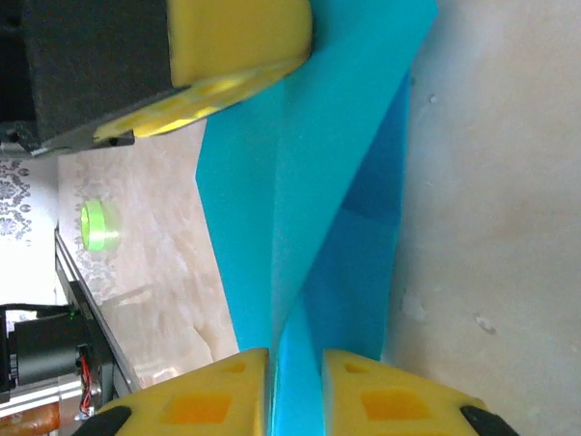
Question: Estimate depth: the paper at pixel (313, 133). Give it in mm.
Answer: approx. 97 mm

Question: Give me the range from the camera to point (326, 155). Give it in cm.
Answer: approx. 9.3 cm

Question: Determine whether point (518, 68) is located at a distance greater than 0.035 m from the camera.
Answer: yes

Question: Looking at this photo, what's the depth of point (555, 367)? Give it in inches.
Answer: approx. 2.5 in

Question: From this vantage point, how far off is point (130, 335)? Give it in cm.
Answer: approx. 28.2 cm

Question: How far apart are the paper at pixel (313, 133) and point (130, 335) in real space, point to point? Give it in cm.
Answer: approx. 24.8 cm

